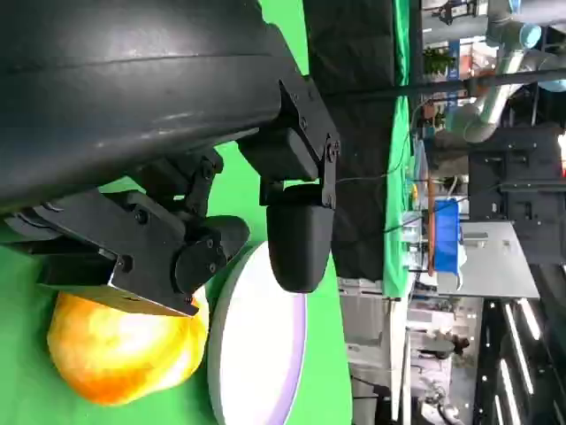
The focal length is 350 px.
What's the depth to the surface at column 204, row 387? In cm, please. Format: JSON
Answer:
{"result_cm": 27.6}
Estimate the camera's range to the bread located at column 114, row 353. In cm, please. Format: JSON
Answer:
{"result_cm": 15.4}
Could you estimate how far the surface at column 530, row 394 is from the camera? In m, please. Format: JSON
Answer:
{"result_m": 4.347}
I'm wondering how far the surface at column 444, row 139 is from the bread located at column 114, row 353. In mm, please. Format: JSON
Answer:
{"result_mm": 2557}
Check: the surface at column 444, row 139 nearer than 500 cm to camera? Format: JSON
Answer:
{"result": true}
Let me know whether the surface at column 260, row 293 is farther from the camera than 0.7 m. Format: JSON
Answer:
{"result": false}
